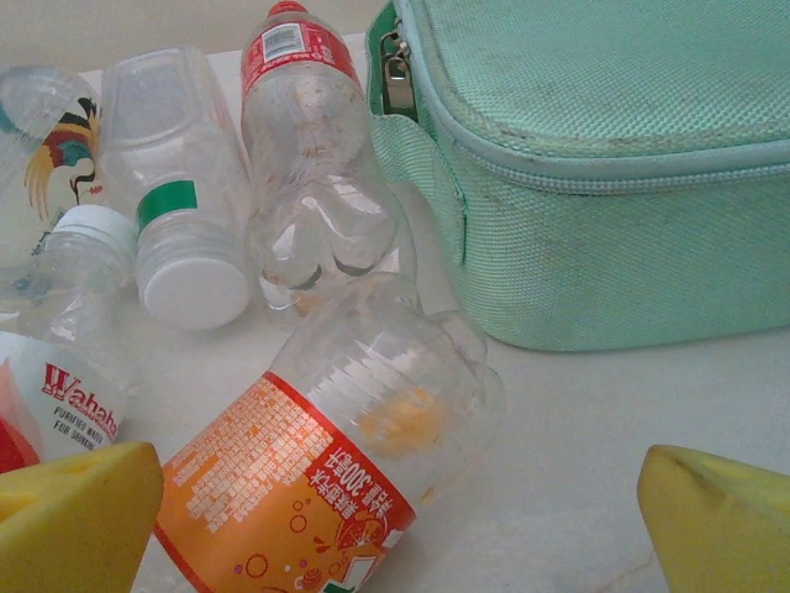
Q1. If a cursor moved straight across the picture from right to left, would it pass the orange-label bottle at pixel [333, 470] before the white-capped bottle at pixel [184, 235]?
A1. yes

Q2. If the orange-label bottle at pixel [333, 470] is pushed straight away from the white-capped bottle at pixel [184, 235], which way does the orange-label bottle at pixel [333, 470] slide in the image, left or right?
A2. right

Q3. Which image half, right or left, should the arm drop a lid in so it shares a side with the part of the mint-green case at pixel [593, 185]?
A3. right

Q4. If the white-capped bottle at pixel [184, 235] were picked up and set down right beside the orange-label bottle at pixel [333, 470], would it have moved mostly toward the camera or away from the camera?
A4. toward the camera

